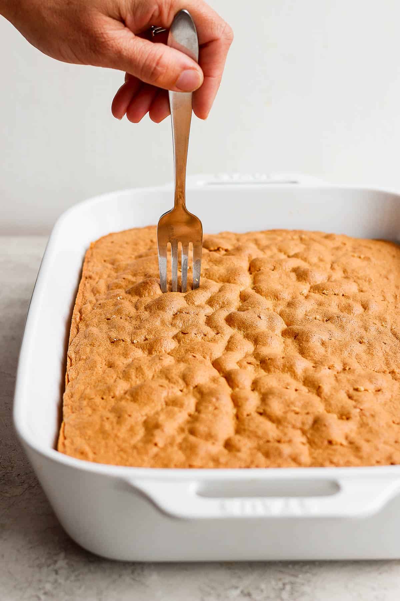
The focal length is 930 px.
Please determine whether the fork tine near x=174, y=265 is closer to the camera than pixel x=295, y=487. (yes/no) No.
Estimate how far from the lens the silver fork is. Roughly 53.7 centimeters.
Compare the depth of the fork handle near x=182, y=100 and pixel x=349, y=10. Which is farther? Pixel x=349, y=10.
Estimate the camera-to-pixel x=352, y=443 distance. Roughly 46.2 centimeters.
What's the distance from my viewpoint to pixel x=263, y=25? Roughly 74.4 centimeters.
